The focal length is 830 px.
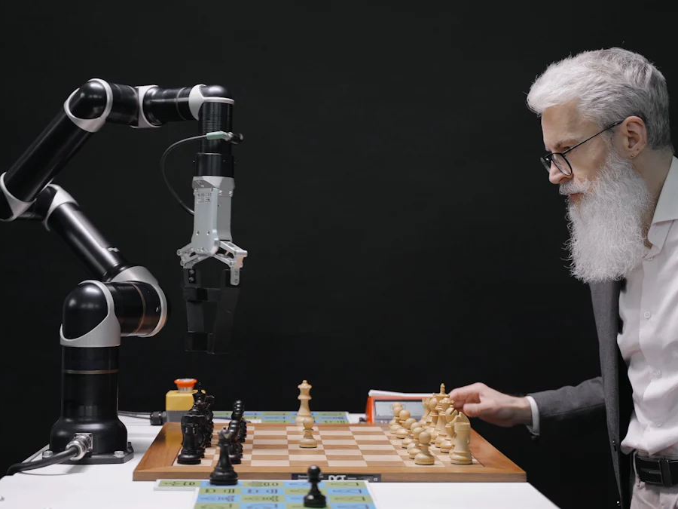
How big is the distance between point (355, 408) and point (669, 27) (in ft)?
7.02

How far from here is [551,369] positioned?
3.61m

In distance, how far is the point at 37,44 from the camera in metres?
3.46

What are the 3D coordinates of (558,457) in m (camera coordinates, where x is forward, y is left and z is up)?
(3.68, -0.96, -0.89)

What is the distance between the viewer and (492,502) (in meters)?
1.73

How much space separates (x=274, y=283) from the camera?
11.6 feet

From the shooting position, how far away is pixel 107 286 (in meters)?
2.18

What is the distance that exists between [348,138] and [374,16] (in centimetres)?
53

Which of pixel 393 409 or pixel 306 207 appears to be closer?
pixel 393 409

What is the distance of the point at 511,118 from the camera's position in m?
3.60

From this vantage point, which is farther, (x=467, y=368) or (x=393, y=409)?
(x=467, y=368)

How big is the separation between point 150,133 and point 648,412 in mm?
2291

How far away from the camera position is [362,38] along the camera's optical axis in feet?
11.7

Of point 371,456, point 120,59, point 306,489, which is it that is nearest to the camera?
point 306,489

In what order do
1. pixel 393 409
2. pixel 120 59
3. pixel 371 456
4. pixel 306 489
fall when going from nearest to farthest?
pixel 306 489 → pixel 371 456 → pixel 393 409 → pixel 120 59

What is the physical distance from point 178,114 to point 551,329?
2.04 meters

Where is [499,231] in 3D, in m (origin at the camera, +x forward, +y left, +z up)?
(3.61, -0.69, 0.10)

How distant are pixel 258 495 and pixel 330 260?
75.5 inches

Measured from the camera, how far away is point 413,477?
6.15 feet

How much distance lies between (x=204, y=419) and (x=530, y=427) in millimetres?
988

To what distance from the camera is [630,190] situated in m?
2.13

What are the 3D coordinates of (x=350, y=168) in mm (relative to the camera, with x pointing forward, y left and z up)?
(3550, -49, 367)

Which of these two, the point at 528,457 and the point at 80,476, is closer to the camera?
the point at 80,476
